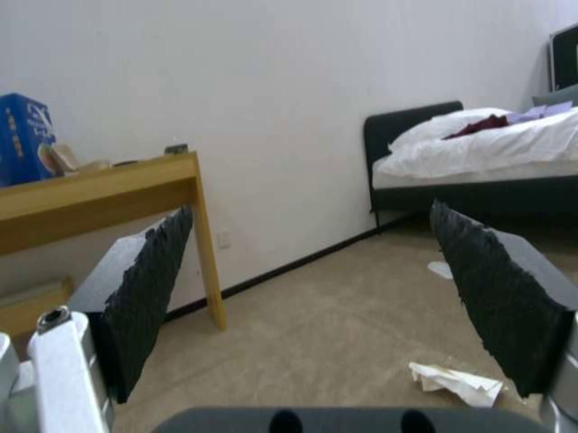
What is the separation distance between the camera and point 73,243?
1.768 meters

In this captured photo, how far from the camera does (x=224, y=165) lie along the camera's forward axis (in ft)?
7.077

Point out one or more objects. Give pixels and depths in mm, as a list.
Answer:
- white paper (457, 381): 888 mm

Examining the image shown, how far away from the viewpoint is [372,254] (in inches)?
90.59

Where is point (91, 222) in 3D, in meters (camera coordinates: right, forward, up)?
(-1.203, 1.765, -0.027)

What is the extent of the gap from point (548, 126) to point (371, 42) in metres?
1.593

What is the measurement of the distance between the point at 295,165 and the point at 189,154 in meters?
0.978

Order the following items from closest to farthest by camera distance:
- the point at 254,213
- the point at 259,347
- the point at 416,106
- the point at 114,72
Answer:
the point at 259,347, the point at 114,72, the point at 254,213, the point at 416,106

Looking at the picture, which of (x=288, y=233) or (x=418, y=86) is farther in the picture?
(x=418, y=86)

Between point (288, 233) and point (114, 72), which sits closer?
point (114, 72)

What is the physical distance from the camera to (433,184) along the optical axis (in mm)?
2142

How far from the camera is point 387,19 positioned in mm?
2798

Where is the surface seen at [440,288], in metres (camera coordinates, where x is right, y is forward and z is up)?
(0.800, 1.554, -0.285)

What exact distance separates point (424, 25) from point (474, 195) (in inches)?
70.09

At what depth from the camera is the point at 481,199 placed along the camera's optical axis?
1.870 metres

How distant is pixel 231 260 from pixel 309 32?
1.542 metres

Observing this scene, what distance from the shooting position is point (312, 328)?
4.934ft

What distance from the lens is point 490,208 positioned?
6.025 ft
